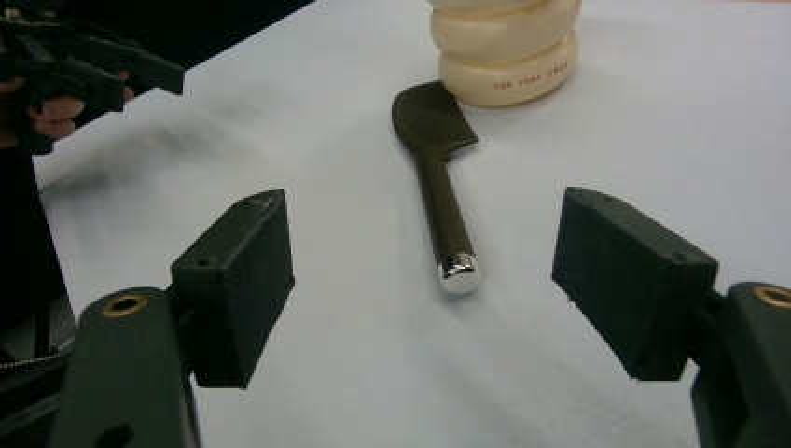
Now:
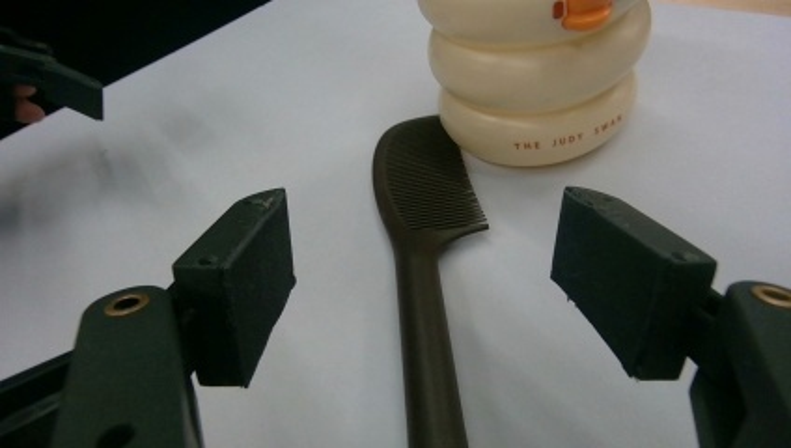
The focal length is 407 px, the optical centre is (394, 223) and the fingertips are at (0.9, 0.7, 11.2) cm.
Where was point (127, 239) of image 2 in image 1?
[203, 182]
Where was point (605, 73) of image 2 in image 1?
[553, 30]
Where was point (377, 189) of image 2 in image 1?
[397, 128]
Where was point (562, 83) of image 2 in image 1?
[522, 37]
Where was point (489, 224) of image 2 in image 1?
[479, 139]
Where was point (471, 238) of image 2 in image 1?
[467, 149]
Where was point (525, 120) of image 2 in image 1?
[499, 67]
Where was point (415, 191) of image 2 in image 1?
[424, 124]
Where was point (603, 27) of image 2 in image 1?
out of view
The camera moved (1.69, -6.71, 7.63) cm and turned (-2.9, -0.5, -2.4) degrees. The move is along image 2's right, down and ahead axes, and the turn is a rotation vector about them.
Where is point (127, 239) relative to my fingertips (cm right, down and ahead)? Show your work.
In image 1: (203, 182)
Lens distortion: small
Corrected for the turn = (203, 182) rotated by (2.9, 0.5, 2.4) degrees = (208, 153)
Parallax in y = 153 - 239 = -86 px
Pixels from centre = 153 - 223 = -70 px
Depth = (focal length · move down - pixels from centre · move ahead) / parallax = (407 · (-6.71) - (-70) · 7.63) / (-86) = (-2730.97 - (-534.1)) / (-86) = -2196.87 / (-86) = 25.5 cm
Right of the camera ≈ -16.9 cm
Down from the camera ≈ 1.0 cm
Offset = (right, down, depth) - fingertips = (-16.9, 1.0, 25.5) - (0.9, 0.7, 11.2) = (-17.8, 0.3, 14.3) cm
If I closed now, would that point be between the fingertips? no
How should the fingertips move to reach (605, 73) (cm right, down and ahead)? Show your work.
In image 1: (553, 30)
Lens distortion: small
Corrected for the turn = (553, 30) rotated by (2.9, 0.5, 2.4) degrees = (570, 11)
Parallax in y = 11 - 73 = -62 px
Pixels from centre = 11 - 223 = -212 px
Depth = (focal length · move down - pixels from centre · move ahead) / parallax = (407 · (-6.71) - (-212) · 7.63) / (-62) = (-2730.97 - (-1617.56)) / (-62) = -1113.41 / (-62) = 18.0 cm
Right of the camera = (x - centre x) · depth / focal length = (605 - 394) · 18.0 / 407 = 9.3 cm
Down from the camera = (y - centre y) · depth / focal length = (73 - 223) · 18.0 / 407 = -6.6 cm
Offset = (right, down, depth) - fingertips = (9.3, -6.6, 18.0) - (0.9, 0.7, 11.2) = (8.4, -7.3, 6.8) cm
If I closed now, would that point be between the fingertips? no
